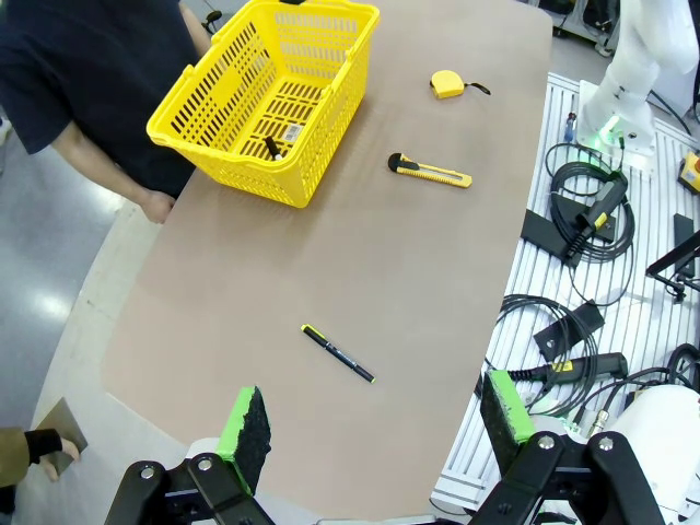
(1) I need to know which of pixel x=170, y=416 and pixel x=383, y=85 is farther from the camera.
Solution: Pixel x=383, y=85.
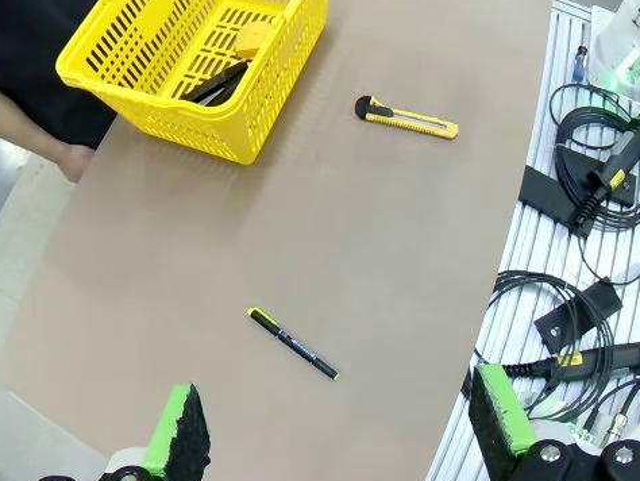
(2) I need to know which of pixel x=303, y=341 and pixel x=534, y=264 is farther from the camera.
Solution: Pixel x=534, y=264.
